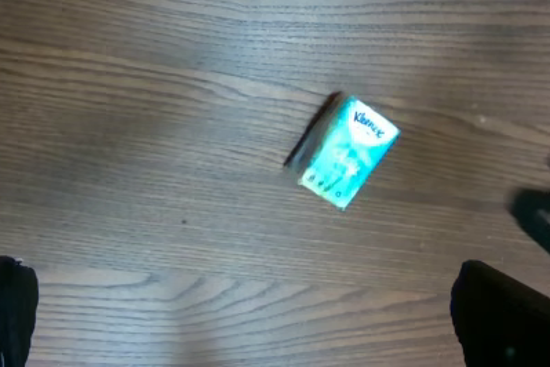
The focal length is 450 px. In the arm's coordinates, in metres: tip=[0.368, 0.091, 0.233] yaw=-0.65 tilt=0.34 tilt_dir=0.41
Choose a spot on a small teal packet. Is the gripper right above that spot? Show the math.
Small teal packet: pixel (356, 134)
Where the gripper would land: (183, 112)
Offset right in the image ~ 0.122 m
Offset up in the image ~ -0.014 m
Image right, in the arm's axes = (cos(yaw), sin(yaw)) = (cos(-0.65), sin(-0.65)) = (0.796, -0.605)
Image up, in the arm's axes = (-sin(yaw), cos(yaw)) = (0.605, 0.796)
Move = offset right * image right + offset up * image up = 0.122 * (0.796, -0.605) + (-0.014) * (0.605, 0.796) = (0.089, -0.085) m
Target = tip + move = (0.368, 0.091) + (0.089, -0.085) = (0.457, 0.006) m
Length of the move = sqrt(0.089**2 + (-0.085)**2) = 0.123 m
Lined up (within 0.02 m)? 0.123 >= 0.02, so no
